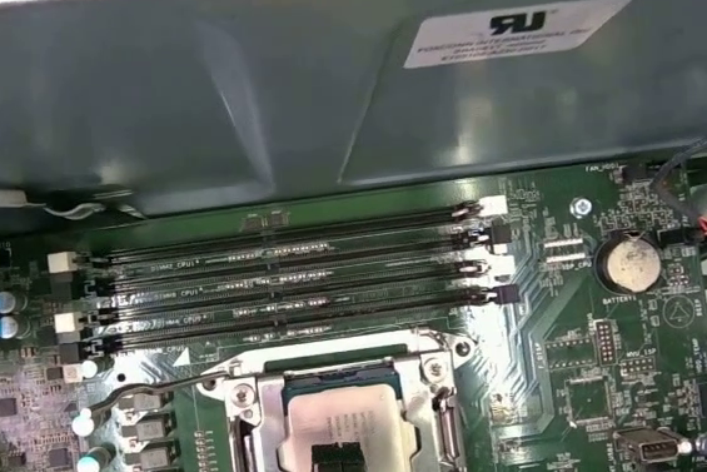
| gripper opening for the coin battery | 0.9 inches |
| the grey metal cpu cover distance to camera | 7.0 inches |
